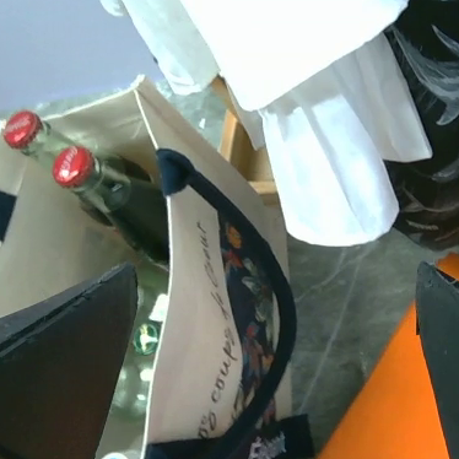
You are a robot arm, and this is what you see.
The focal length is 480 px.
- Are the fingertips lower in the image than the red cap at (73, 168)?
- Yes.
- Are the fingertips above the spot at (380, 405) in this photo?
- Yes.
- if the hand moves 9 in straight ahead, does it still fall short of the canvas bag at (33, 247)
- No.
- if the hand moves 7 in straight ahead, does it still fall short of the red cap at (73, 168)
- No.
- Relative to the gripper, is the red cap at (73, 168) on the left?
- Yes.
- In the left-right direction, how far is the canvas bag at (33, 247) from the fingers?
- 20.7 cm to the left.
